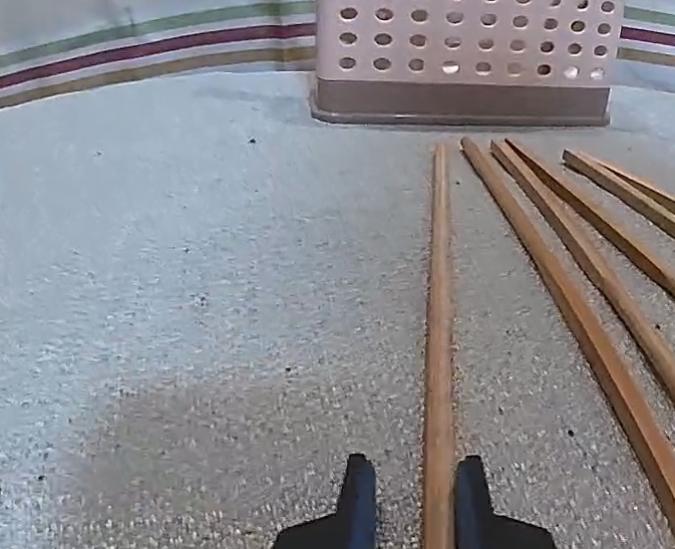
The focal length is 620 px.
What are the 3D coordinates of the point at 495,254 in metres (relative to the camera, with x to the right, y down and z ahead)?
(0.056, -0.007, 0.213)

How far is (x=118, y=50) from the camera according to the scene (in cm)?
51.2

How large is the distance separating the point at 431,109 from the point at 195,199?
15.3cm

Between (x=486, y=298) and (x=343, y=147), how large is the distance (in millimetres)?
137

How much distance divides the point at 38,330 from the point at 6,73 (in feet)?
1.49

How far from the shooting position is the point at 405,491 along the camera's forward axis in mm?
128

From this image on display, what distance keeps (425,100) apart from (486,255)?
154 millimetres

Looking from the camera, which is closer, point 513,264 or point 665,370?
point 665,370

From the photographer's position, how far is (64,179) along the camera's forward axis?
0.28m

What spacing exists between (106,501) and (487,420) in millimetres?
93

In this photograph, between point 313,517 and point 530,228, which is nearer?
point 313,517

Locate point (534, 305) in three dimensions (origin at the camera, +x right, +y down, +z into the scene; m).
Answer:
(0.061, 0.009, 0.186)

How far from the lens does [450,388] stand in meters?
0.15

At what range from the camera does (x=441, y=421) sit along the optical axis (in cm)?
14.3

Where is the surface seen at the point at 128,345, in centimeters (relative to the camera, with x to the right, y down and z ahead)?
(-6.1, 2.0, 17.3)

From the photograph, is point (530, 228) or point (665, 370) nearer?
point (665, 370)

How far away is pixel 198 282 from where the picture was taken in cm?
20.1

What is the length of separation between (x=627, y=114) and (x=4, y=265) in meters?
0.37

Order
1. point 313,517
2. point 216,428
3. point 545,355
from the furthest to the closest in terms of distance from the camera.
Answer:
1. point 545,355
2. point 216,428
3. point 313,517

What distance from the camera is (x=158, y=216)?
0.24 m

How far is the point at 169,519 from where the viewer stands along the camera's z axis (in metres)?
0.12

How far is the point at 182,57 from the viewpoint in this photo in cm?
51.9

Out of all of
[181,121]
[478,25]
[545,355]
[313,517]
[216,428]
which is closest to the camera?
[313,517]
